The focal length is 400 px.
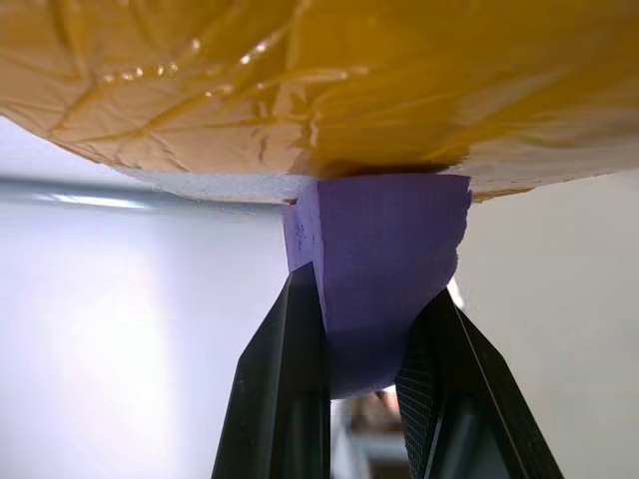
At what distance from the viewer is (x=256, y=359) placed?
0.206 feet

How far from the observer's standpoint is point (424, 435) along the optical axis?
67 millimetres

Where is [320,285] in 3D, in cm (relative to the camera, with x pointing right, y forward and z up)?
(0.0, 6.4, -0.7)

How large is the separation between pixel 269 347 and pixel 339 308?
13mm

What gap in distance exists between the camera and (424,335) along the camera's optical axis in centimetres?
6.7

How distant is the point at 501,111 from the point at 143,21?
1.61 inches

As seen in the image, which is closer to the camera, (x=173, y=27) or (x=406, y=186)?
(x=173, y=27)

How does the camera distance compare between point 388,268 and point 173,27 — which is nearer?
point 173,27

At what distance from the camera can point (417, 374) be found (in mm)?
69

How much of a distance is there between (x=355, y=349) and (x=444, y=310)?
0.017 meters

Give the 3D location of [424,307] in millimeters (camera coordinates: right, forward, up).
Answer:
(19, 70, -12)

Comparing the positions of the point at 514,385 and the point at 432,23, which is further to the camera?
the point at 514,385

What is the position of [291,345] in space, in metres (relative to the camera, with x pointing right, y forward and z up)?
(-0.004, 0.062, -0.016)

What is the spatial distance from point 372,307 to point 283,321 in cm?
1.5

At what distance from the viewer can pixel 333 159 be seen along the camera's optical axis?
0.055 meters

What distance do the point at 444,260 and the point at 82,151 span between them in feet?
0.218

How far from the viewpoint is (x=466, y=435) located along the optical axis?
2.40 inches

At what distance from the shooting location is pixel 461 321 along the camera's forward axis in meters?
0.069

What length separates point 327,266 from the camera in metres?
0.061

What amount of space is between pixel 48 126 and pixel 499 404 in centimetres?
8.4

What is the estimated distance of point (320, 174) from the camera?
60 mm
